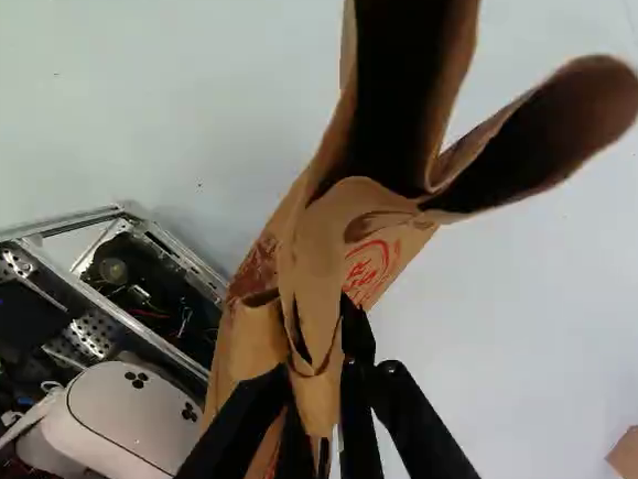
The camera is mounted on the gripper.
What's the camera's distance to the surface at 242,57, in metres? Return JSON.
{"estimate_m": 0.593}
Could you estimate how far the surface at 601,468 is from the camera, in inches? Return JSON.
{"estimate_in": 36.9}
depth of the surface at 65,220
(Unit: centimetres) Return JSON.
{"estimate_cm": 39.9}
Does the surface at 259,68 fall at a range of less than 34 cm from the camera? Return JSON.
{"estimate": false}
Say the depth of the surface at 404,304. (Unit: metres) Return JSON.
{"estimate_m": 0.744}
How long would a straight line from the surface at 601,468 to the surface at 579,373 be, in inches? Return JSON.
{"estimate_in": 23.0}
